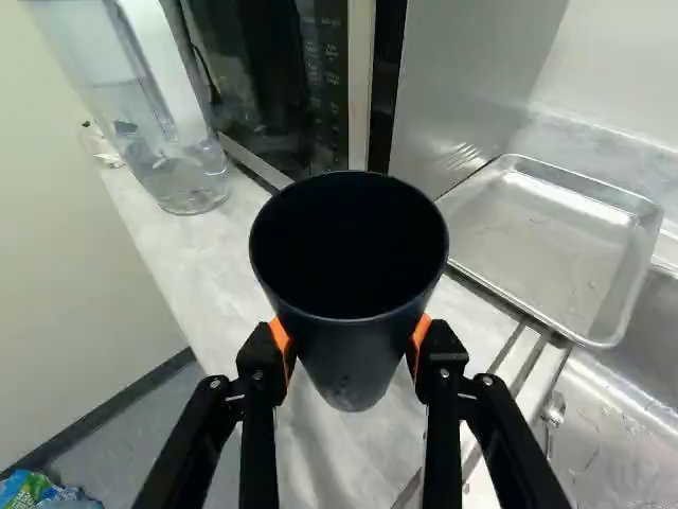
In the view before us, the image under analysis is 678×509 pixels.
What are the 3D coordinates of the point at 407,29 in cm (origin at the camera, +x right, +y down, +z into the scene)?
(3.9, -15.5, 16.5)

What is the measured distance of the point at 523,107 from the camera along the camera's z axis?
0.40 m

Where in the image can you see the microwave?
(275, 85)

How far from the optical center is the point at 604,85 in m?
0.36

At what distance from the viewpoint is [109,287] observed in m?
0.63

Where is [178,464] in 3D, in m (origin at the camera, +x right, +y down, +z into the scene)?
(-0.059, 0.070, 0.087)

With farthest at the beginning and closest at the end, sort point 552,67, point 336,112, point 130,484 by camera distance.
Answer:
1. point 130,484
2. point 552,67
3. point 336,112

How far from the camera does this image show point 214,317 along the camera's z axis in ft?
0.88

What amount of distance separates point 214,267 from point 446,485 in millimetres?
312

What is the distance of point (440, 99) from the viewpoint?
23.2cm

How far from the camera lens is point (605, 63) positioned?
1.127ft

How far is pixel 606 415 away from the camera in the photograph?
0.38 metres

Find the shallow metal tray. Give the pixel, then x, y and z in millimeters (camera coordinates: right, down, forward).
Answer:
[540,240], at (265, -34, 346)

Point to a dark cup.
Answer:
(354,360)

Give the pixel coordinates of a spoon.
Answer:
[554, 411]

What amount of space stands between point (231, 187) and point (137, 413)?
85.7 cm

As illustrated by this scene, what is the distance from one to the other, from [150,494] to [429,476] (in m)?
0.09

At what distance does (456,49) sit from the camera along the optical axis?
8.27 inches

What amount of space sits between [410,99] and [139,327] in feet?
2.92

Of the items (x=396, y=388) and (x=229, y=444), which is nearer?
(x=396, y=388)

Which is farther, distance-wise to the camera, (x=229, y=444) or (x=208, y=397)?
(x=229, y=444)

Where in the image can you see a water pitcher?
(168, 137)
